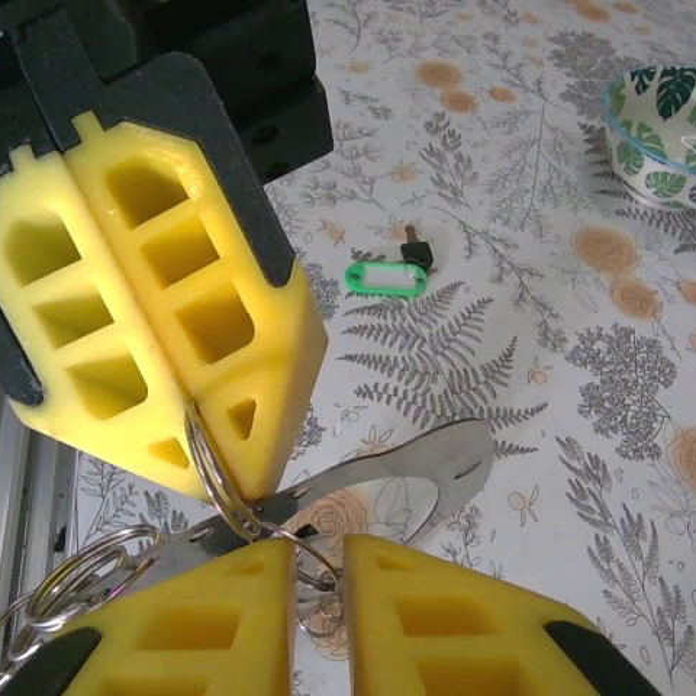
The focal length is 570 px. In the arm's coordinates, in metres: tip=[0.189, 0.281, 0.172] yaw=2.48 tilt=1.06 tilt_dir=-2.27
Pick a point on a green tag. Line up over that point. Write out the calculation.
Green tag: pixel (379, 277)
Spot straight below the gripper: (298, 674)
Gap right in the picture ≈ 0.047 m
Gap up in the picture ≈ 0.203 m
Picture right, in the arm's axes = (cos(yaw), sin(yaw)) = (cos(2.48), sin(2.48)) = (-0.789, 0.614)
Picture up, in the arm's axes = (-sin(yaw), cos(yaw)) = (-0.614, -0.789)
Move = gap right * picture right + gap up * picture up = 0.047 * (-0.789, 0.614) + 0.203 * (-0.614, -0.789) = (-0.162, -0.131) m
Target = tip + move = (0.189, 0.281) + (-0.162, -0.131) = (0.027, 0.150) m
Distance to move = sqrt((-0.162)^2 + (-0.131)^2) = 0.208 m
Lined up already (within 0.02 m)? 0.208 >= 0.02, so no
